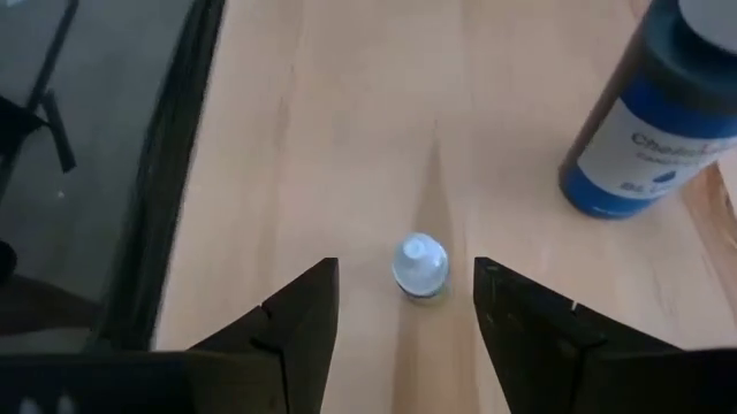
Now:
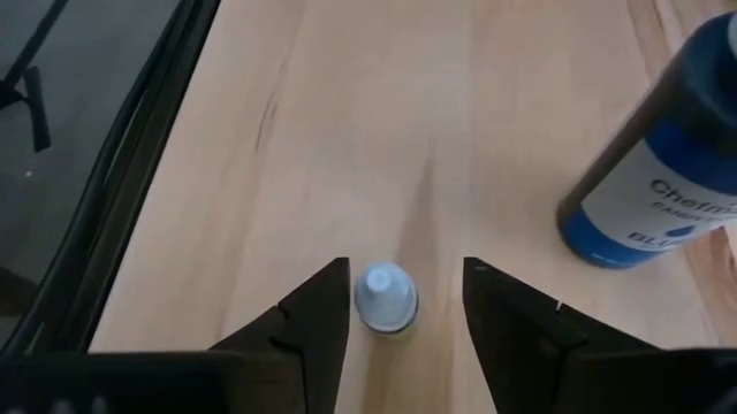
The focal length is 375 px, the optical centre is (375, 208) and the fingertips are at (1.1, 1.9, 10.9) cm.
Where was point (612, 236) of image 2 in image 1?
[608, 189]
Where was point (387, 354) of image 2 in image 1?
[421, 318]
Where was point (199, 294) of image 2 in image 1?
[241, 286]
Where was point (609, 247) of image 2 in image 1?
[608, 200]
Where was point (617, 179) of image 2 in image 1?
[604, 137]
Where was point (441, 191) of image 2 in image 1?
[449, 167]
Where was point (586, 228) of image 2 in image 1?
[585, 184]
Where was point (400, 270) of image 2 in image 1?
[431, 239]
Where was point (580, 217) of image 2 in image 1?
[578, 175]
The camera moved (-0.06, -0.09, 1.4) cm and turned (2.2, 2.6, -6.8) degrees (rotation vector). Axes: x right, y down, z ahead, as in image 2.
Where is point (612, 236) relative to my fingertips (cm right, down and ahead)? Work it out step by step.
Match in image 1: (608, 189)
Lens distortion: small
With the camera's turn undone = (608, 189) rotated by (-2.2, -2.6, 6.8) degrees = (585, 230)
Parallax in x = 585 - 612 = -27 px
Pixels from centre = 585 - 375 = 210 px
Depth = (focal length * move right - pixels from centre * move ahead) / parallax = (375 * (-0.06) - 210 * 1.4) / (-27) = (-22.5 - 294) / (-27) = -316.5 / (-27) = 11.7 cm
Right of the camera = (x - centre x) * depth / focal length = (612 - 375) * 11.7 / 375 = 7.4 cm
Down from the camera = (y - centre y) * depth / focal length = (236 - 208) * 11.7 / 375 = 0.9 cm
Offset = (right, down, depth) - fingertips = (7.4, 0.9, 11.7) - (1.1, 1.9, 10.9) = (6.3, -1.0, 0.8) cm
Between the fingers? no
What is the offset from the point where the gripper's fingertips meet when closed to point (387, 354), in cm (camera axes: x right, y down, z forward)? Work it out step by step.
Match in image 1: (421, 318)
Lens distortion: small
With the camera's turn undone = (421, 318) rotated by (-2.2, -2.6, 6.8) degrees = (390, 337)
Parallax in y = 337 - 354 = -17 px
Pixels from centre = 337 - 208 = 129 px
Depth = (focal length * move down - pixels from centre * move ahead) / parallax = (375 * (-0.09) - 129 * 1.4) / (-17) = (-33.75 - 180.6) / (-17) = -214.35 / (-17) = 12.6 cm
Right of the camera = (x - centre x) * depth / focal length = (387 - 375) * 12.6 / 375 = 0.4 cm
Down from the camera = (y - centre y) * depth / focal length = (354 - 208) * 12.6 / 375 = 4.9 cm
Offset = (right, down, depth) - fingertips = (0.4, 4.9, 12.6) - (1.1, 1.9, 10.9) = (-0.7, 3.0, 1.7) cm
Between the fingers? no
